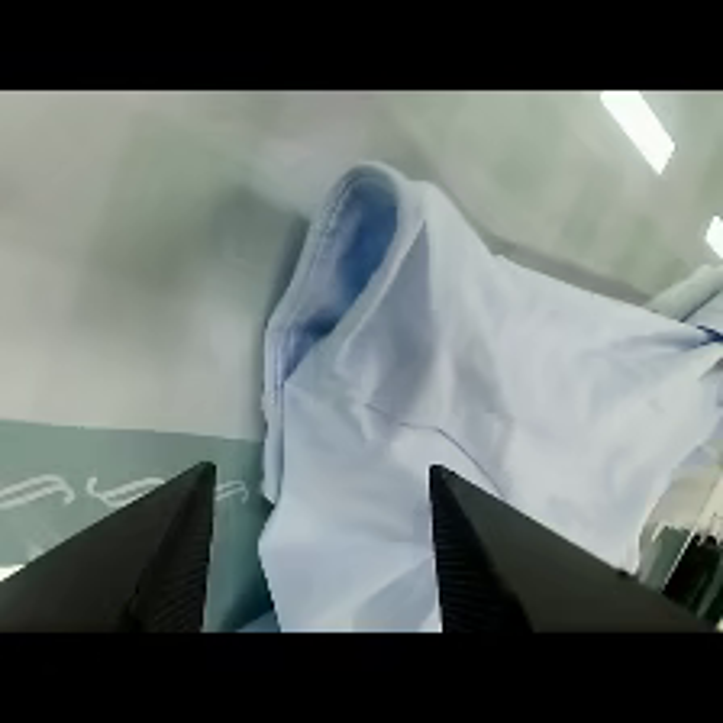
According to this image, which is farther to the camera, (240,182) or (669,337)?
(669,337)

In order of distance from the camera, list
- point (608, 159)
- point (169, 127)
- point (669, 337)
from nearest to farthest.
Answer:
point (169, 127) < point (608, 159) < point (669, 337)

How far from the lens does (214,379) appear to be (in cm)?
23.4

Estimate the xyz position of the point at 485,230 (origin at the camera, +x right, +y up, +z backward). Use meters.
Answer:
(0.061, 0.058, -0.316)

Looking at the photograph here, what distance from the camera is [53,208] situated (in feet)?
0.58

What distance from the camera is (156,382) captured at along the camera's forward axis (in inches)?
8.58

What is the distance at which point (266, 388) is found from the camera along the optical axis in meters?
0.25

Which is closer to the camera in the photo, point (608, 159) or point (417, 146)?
point (417, 146)

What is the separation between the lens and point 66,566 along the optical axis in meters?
0.08

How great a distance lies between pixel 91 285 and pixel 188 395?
0.164ft

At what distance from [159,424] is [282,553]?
0.08 meters

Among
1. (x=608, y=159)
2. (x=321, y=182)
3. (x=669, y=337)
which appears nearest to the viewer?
(x=321, y=182)

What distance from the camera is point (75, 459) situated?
0.679 ft

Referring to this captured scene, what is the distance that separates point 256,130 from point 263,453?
0.351 feet

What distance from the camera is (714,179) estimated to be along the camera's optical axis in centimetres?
48.8

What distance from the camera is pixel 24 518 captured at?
202mm

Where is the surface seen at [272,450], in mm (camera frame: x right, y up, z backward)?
(-22, -26, -264)

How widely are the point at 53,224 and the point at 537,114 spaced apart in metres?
0.21

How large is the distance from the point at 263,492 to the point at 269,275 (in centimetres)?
7.9

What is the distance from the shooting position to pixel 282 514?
0.897 ft

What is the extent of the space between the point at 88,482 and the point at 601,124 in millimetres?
277

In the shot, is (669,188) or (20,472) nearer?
(20,472)

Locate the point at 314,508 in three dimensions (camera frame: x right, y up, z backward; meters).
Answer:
(-0.008, -0.048, -0.276)
